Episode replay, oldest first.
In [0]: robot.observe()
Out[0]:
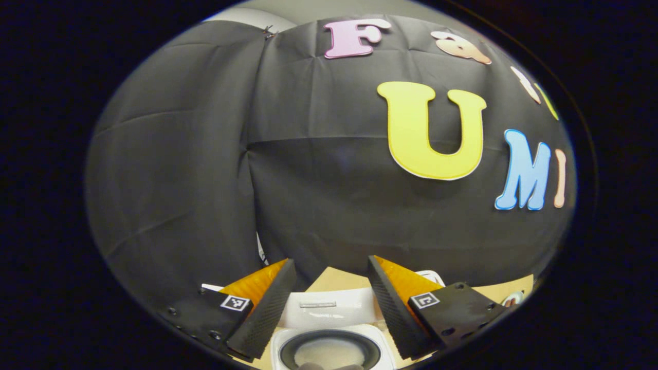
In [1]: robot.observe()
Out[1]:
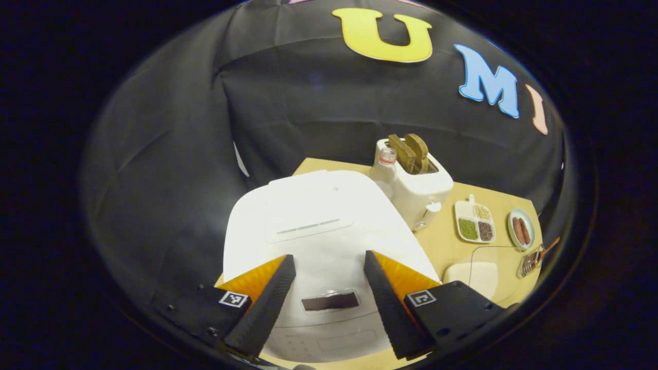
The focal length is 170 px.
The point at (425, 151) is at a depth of 0.338 m.
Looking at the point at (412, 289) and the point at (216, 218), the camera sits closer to the point at (412, 289).
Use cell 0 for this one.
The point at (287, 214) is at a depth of 0.679 m.
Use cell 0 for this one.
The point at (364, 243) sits 0.587 m from the camera.
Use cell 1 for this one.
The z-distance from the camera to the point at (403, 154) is 0.368 m.
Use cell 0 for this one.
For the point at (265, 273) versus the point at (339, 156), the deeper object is the point at (339, 156).
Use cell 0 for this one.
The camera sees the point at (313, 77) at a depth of 0.481 m.
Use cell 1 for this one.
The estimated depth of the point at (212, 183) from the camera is 0.637 m.
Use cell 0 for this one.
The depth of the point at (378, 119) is 0.453 m.
